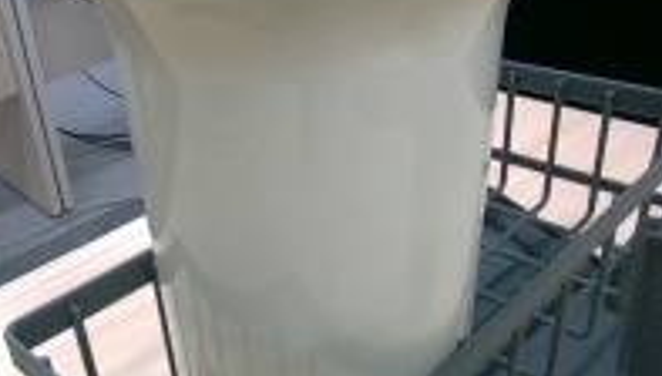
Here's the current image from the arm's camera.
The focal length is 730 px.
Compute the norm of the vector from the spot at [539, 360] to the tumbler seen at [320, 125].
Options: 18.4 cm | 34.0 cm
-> 18.4 cm
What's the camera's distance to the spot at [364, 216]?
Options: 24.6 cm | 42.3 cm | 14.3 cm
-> 14.3 cm
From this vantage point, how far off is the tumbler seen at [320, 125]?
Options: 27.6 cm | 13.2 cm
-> 13.2 cm
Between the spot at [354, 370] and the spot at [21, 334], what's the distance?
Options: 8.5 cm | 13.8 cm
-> 8.5 cm
